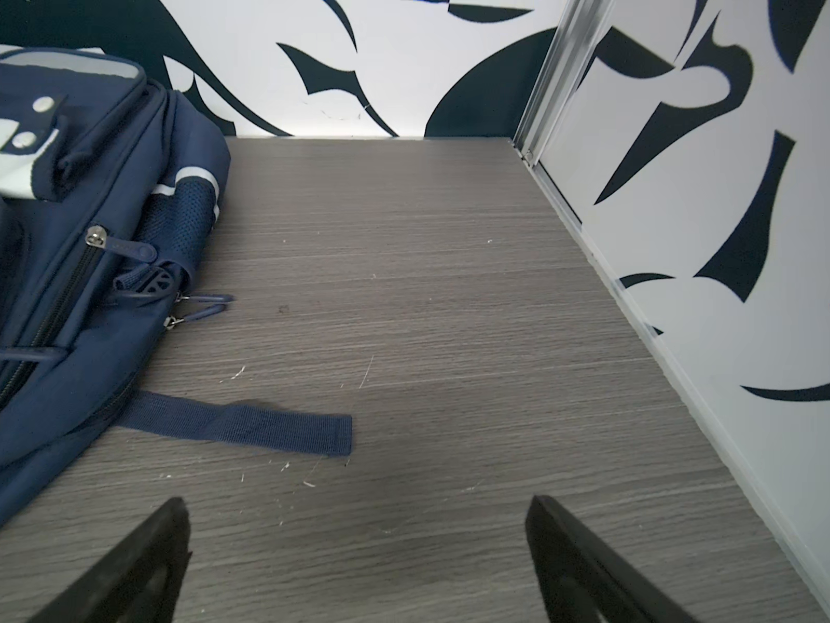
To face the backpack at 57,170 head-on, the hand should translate twenty-one centimetres to the left and six centimetres up.
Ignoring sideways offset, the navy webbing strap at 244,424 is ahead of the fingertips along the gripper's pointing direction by eleven centimetres.
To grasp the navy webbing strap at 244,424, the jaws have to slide left.
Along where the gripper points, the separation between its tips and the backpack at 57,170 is eighteen centimetres.
